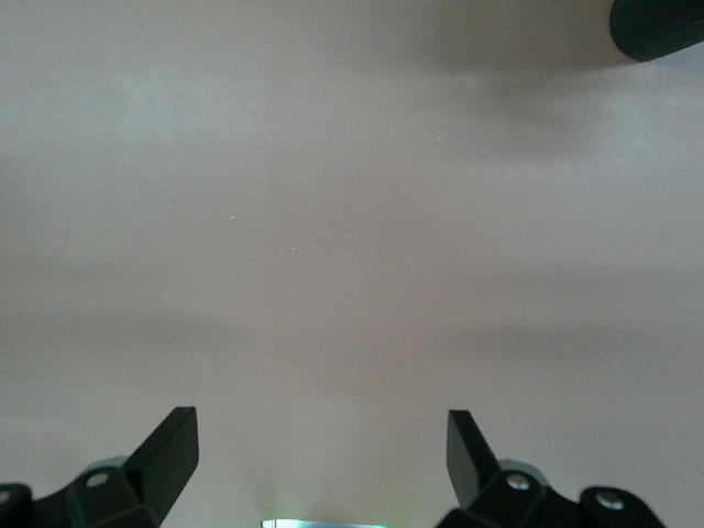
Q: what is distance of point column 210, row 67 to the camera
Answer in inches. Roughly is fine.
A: Approximately 20 inches.
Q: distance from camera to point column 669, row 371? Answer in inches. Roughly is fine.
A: Approximately 23 inches.
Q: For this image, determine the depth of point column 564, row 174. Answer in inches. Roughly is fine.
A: Approximately 21 inches.
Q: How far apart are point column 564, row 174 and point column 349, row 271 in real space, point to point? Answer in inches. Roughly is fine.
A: Approximately 12 inches.
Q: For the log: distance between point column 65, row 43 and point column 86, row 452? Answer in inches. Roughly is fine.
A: Approximately 23 inches.
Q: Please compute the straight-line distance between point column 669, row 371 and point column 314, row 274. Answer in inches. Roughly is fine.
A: Approximately 20 inches.
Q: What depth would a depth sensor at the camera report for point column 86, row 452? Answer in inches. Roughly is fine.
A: Approximately 26 inches.
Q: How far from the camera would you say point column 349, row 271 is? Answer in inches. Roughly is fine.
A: Approximately 22 inches.
